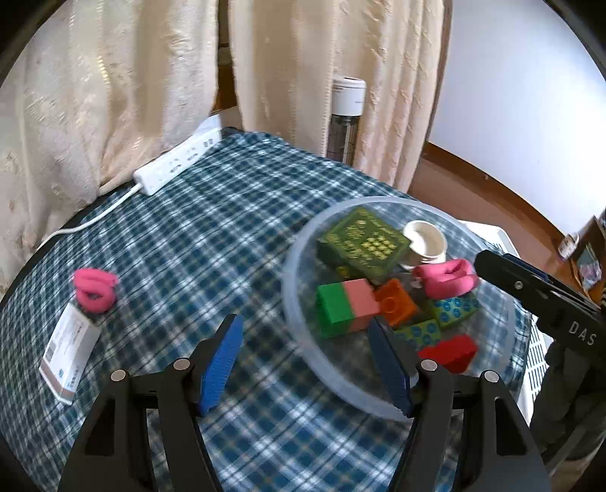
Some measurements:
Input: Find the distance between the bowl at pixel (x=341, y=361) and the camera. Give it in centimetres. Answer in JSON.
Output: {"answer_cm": 16.8}
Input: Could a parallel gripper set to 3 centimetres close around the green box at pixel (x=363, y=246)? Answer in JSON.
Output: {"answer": false}
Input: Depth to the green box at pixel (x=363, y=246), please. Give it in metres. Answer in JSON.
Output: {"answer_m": 0.196}
